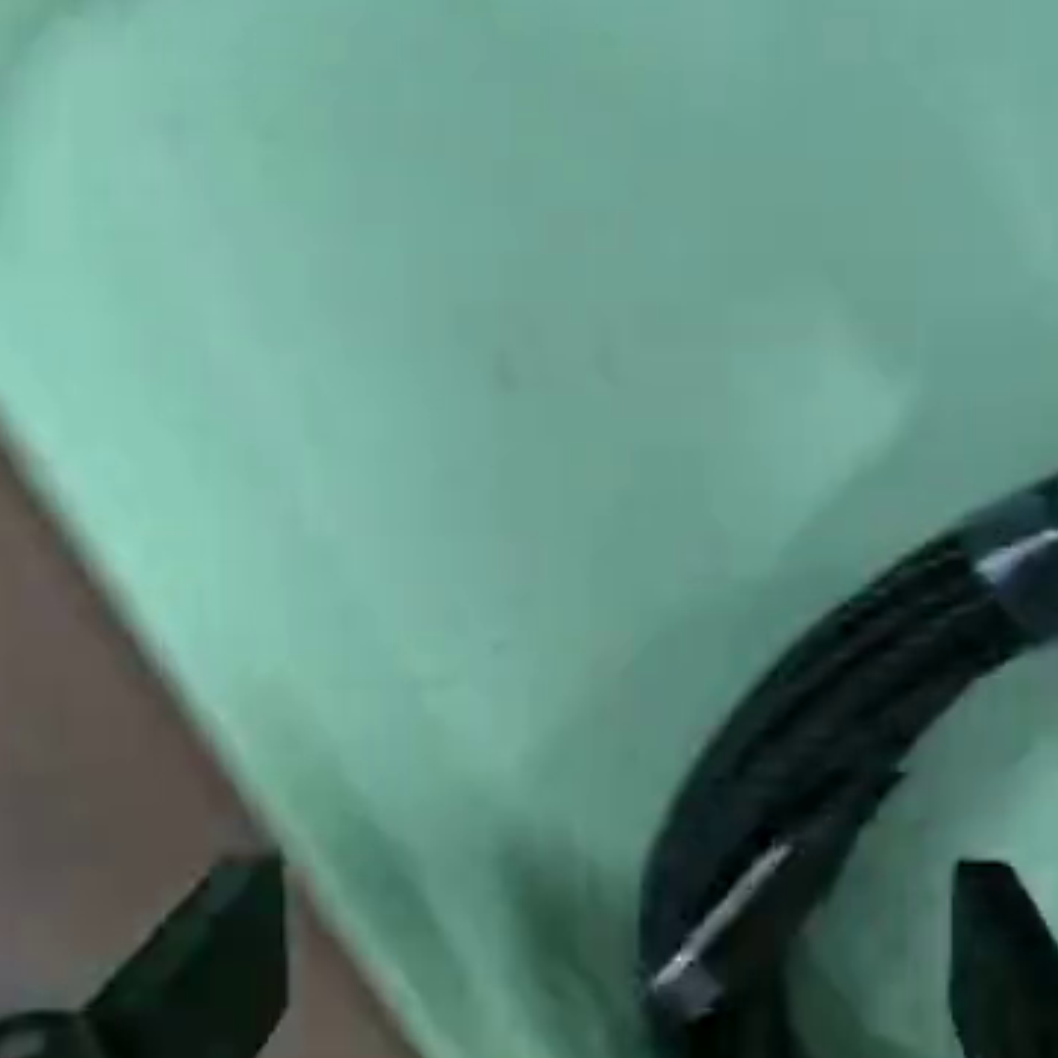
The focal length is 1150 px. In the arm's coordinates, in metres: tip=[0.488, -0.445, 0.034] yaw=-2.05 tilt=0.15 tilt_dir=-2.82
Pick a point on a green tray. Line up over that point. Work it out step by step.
Green tray: at (493, 231)
Where the gripper would land: (616, 766)
Offset right in the picture ≈ -0.017 m
Offset up in the picture ≈ 0.086 m
Picture right, in the arm's axes = (cos(yaw), sin(yaw)) = (cos(-2.05), sin(-2.05)) = (-0.461, -0.887)
Picture up, in the arm's axes = (-sin(yaw), cos(yaw)) = (0.887, -0.461)
Move = offset right × picture right + offset up × picture up = -0.017 × (-0.461, -0.887) + 0.086 × (0.887, -0.461) = (0.084, -0.025) m
New position = tip + move = (0.488, -0.445) + (0.084, -0.025) = (0.572, -0.470) m
Distance to move = √(0.084² + (-0.025)²) = 0.088 m
Lined up before the move (within 0.02 m)? 0.088 ≥ 0.02, so no
